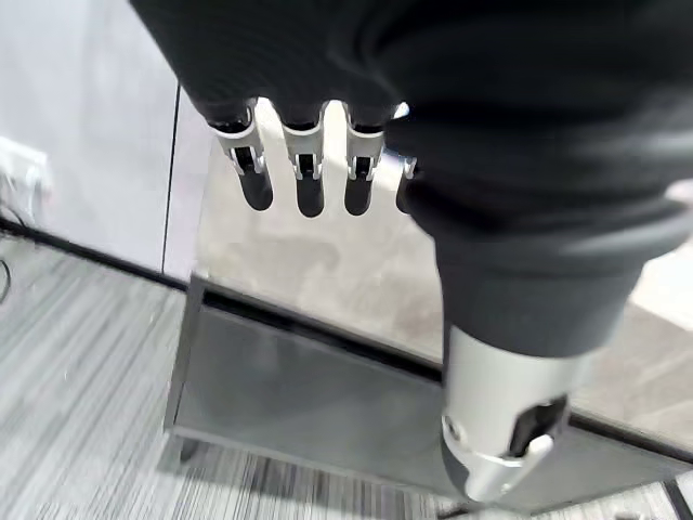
Compare the depth of pixel x=277, y=400 and pixel x=46, y=217. Which is farther? pixel x=46, y=217
Quick check: how far is pixel x=46, y=217 from pixel x=331, y=276, in cm? No need to be exact. Just the number. 93
How far is pixel x=179, y=482 from pixel x=652, y=251, in cm? No need to be exact. Just the number. 83
I'm wondering how far pixel x=287, y=229 is from pixel x=467, y=259. Give it in cm. No need to be exact. Just the number. 26
What's the camera's distance to pixel x=652, y=251, in cm? No need to be exact. Just the number. 6
Find the depth of pixel x=467, y=259. Give it in cm. No need to be exact. Just the number. 7
